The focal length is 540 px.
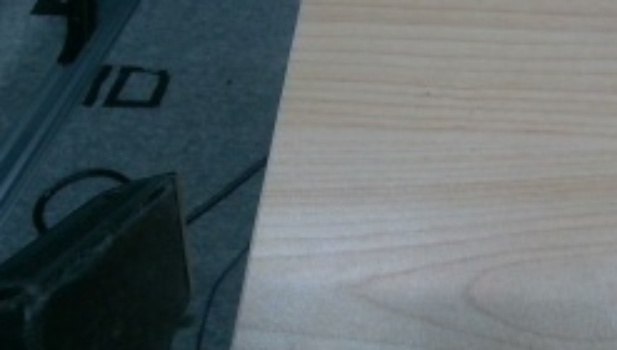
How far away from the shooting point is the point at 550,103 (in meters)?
0.17

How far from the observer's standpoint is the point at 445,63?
18.8 centimetres

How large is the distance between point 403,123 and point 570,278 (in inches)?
2.72

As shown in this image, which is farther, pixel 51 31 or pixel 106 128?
pixel 51 31

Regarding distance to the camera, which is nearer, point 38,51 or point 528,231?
point 528,231

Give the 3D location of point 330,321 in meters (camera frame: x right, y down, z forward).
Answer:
(0.006, 0.035, 0.131)

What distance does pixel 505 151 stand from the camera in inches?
6.29

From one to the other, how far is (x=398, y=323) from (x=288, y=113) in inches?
3.11

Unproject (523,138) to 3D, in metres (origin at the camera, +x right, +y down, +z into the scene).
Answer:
(0.067, -0.011, 0.163)

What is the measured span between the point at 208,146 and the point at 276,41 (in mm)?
317

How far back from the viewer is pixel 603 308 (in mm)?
125

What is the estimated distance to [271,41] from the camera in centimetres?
120.7

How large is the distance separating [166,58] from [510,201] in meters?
1.13

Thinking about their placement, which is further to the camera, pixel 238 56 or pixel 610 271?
pixel 238 56

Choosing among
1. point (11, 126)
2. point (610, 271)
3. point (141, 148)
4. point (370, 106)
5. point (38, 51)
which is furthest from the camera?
point (38, 51)

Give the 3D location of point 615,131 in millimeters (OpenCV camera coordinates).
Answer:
(99, -14, 161)

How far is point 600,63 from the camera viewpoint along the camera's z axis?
18.2 cm

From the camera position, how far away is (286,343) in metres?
0.13

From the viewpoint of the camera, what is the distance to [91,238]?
0.07m

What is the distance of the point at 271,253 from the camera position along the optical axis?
144 millimetres

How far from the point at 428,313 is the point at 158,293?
70mm

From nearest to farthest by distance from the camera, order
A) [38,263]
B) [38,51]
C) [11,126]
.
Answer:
[38,263] < [11,126] < [38,51]

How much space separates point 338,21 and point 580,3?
3.88 inches
